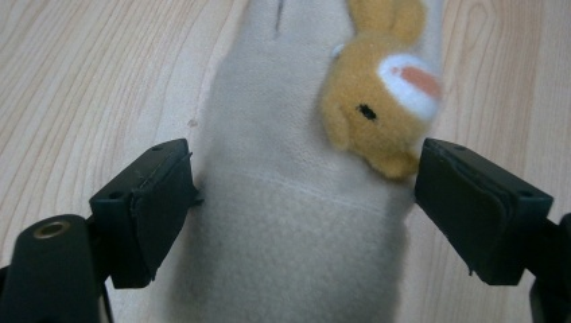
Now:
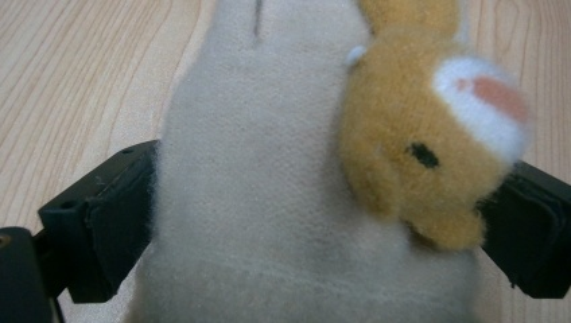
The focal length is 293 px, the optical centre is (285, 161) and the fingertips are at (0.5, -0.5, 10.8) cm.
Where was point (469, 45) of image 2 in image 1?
[442, 41]
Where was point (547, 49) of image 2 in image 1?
[503, 49]
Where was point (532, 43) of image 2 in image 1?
[492, 43]
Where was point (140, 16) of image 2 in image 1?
out of view
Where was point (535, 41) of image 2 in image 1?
[495, 41]
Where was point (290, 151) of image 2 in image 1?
[292, 108]
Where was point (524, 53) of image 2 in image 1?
[485, 51]
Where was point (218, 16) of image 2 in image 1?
[251, 16]
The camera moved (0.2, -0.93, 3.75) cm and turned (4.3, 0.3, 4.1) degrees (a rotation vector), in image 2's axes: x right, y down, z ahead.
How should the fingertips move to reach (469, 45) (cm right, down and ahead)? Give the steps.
In image 1: (442, 41)
Lens distortion: small
Without the rotation = (442, 41) rotated by (-4.3, -0.3, -4.1) degrees = (428, 56)
Parallax in x = 428 − 469 = -41 px
Pixels from centre = 428 − 285 = 143 px
Depth = (focal length × move right − pixels from centre × move ahead) / parallax = (293 × 0.2 − 143 × 3.75) / (-41) = (58.6 − 536.25) / (-41) = -477.65 / (-41) = 11.6 cm
Right of the camera = (x − centre x) × depth / focal length = (469 − 285) × 11.6 / 293 = 7.3 cm
Down from the camera = (y − centre y) × depth / focal length = (45 − 161) × 11.6 / 293 = -4.6 cm
Offset = (right, down, depth) − fingertips = (7.3, -4.6, 11.6) − (0.5, -0.5, 10.8) = (6.8, -4.1, 0.8) cm
Is that point where the fingertips would close? no
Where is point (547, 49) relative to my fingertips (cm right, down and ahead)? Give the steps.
In image 1: (503, 49)
Lens distortion: small
Without the rotation = (503, 49) rotated by (-4.3, -0.3, -4.1) degrees = (487, 59)
Parallax in x = 487 − 547 = -60 px
Pixels from centre = 487 − 285 = 202 px
Depth = (focal length × move right − pixels from centre × move ahead) / parallax = (293 × 0.2 − 202 × 3.75) / (-60) = (58.6 − 757.5) / (-60) = -698.9 / (-60) = 11.6 cm
Right of the camera = (x − centre x) × depth / focal length = (547 − 285) × 11.6 / 293 = 10.4 cm
Down from the camera = (y − centre y) × depth / focal length = (49 − 161) × 11.6 / 293 = -4.4 cm
Offset = (right, down, depth) − fingertips = (10.4, -4.4, 11.6) − (0.5, -0.5, 10.8) = (9.9, -3.9, 0.8) cm
Is that point where the fingertips would close? no
